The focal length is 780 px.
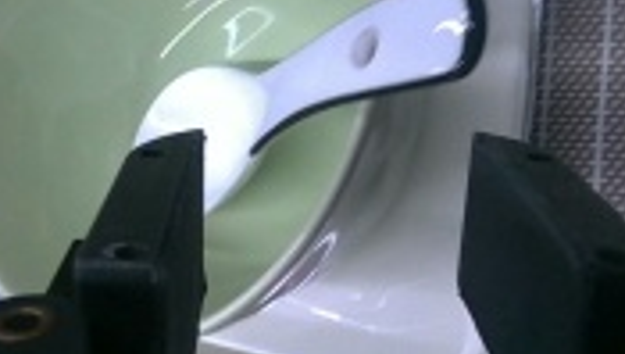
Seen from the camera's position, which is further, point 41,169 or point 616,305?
point 41,169

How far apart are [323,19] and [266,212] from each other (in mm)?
53

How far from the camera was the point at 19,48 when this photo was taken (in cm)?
20.1

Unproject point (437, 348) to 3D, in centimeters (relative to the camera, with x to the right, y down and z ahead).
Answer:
(3.0, 4.1, 19.2)

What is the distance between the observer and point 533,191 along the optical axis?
3.43 inches

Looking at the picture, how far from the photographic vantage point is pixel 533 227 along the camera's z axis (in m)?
0.084

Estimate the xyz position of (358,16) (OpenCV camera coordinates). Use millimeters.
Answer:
(8, -27, 131)

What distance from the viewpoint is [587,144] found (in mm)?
183

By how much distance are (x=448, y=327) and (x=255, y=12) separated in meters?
0.097

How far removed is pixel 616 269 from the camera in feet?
0.237

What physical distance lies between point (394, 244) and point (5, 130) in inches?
4.15

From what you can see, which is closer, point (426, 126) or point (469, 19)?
point (469, 19)

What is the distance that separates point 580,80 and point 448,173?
0.124 feet

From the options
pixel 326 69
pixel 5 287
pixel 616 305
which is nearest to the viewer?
pixel 616 305

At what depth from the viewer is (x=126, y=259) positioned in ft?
0.237

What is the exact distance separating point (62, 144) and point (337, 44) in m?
0.104

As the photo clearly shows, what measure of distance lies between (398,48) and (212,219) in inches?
4.21

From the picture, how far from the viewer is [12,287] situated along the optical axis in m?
0.175

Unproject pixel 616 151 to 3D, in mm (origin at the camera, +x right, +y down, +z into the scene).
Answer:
(68, -6, 179)

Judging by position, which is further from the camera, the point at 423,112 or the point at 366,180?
the point at 423,112

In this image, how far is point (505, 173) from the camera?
0.092m

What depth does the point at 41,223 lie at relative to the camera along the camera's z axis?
0.638 feet

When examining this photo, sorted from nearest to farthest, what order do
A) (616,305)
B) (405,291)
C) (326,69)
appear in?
(616,305) → (326,69) → (405,291)
